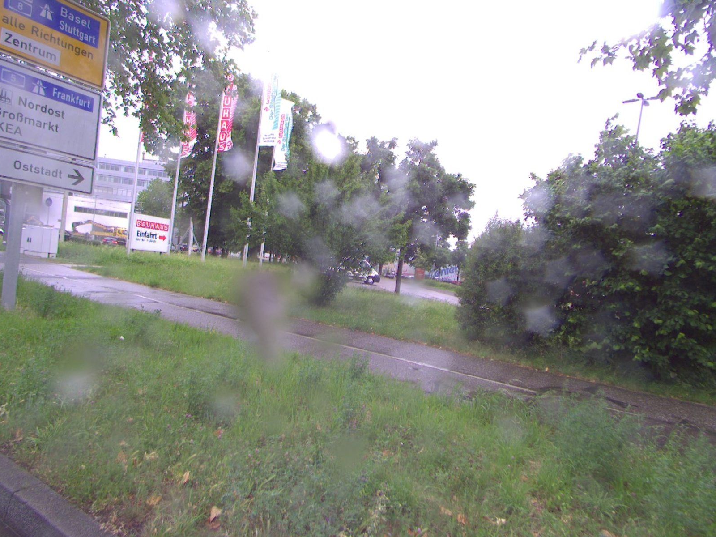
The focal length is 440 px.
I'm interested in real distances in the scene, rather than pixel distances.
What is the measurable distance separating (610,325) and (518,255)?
2252 millimetres

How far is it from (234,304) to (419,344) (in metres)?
5.69

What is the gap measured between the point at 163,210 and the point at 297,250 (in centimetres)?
563

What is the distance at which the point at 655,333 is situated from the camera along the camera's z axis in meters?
8.25

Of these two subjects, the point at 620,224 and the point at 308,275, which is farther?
the point at 308,275

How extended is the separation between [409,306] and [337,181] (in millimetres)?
4503

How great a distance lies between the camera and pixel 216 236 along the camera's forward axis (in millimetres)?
51403

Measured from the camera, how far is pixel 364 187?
39.4 ft

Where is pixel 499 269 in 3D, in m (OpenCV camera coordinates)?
(3.01, 0.03, 9.46)

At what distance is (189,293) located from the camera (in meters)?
13.4

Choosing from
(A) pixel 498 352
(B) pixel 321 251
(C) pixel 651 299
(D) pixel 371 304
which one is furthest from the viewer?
(D) pixel 371 304

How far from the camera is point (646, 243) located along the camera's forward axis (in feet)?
28.0

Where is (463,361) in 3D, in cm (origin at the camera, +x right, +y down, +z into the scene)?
(195, 167, 816)

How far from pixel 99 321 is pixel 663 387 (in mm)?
9220

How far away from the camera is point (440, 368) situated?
7.49 metres

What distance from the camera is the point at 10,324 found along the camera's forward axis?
6.37 meters

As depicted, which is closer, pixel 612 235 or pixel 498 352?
pixel 612 235

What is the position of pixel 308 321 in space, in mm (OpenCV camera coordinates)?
(-1253, 1286, 11106)

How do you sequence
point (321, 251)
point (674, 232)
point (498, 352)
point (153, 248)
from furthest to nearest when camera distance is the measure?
point (153, 248) > point (321, 251) > point (498, 352) > point (674, 232)

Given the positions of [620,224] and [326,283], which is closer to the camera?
[620,224]

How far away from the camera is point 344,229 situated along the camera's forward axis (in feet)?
43.6

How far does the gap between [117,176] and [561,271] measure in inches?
374

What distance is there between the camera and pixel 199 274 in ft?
55.1
